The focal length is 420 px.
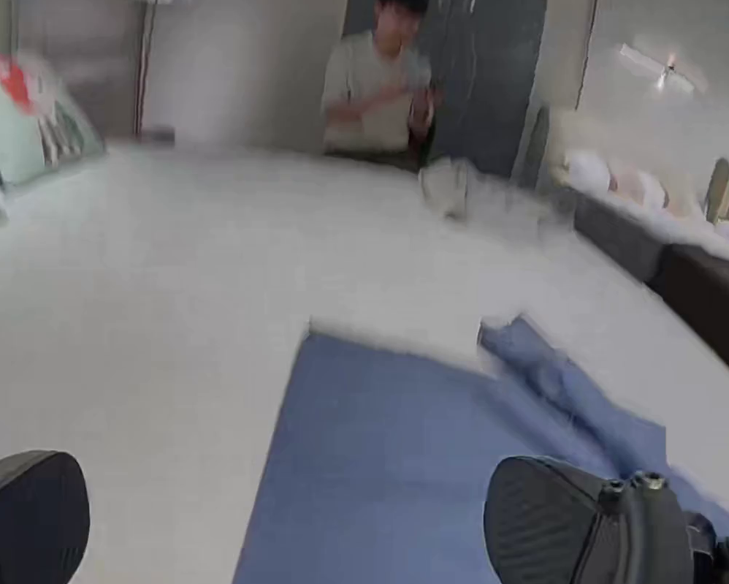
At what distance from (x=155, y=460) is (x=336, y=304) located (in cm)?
31.9

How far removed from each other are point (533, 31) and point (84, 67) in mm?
2971

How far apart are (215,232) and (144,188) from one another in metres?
0.30

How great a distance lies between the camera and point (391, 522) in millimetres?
292

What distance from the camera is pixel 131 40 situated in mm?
1979

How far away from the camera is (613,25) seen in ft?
8.31

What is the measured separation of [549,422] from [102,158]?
3.910 feet

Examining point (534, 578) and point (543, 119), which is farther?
point (543, 119)

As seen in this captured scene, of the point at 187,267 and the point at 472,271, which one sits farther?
the point at 472,271

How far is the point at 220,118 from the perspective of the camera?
98.97 inches

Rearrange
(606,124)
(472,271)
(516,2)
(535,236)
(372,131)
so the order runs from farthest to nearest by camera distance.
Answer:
(606,124) > (516,2) > (372,131) > (535,236) > (472,271)

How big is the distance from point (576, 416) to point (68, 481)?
0.49 metres

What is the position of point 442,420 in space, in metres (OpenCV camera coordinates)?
(0.080, 0.127, 0.401)

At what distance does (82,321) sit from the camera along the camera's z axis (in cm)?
39.8

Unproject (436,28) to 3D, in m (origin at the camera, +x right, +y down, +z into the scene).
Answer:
(0.561, -1.788, 2.475)

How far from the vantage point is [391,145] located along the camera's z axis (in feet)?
5.33

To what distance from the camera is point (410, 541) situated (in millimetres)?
280

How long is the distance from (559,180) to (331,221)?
242.4 cm

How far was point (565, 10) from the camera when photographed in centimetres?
246.8

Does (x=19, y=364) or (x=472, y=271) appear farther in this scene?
(x=472, y=271)

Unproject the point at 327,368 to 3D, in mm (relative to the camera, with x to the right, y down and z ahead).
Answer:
(-38, 80, 434)

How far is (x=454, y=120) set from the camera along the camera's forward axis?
2821 millimetres

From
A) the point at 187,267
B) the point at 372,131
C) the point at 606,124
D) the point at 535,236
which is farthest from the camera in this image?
the point at 606,124
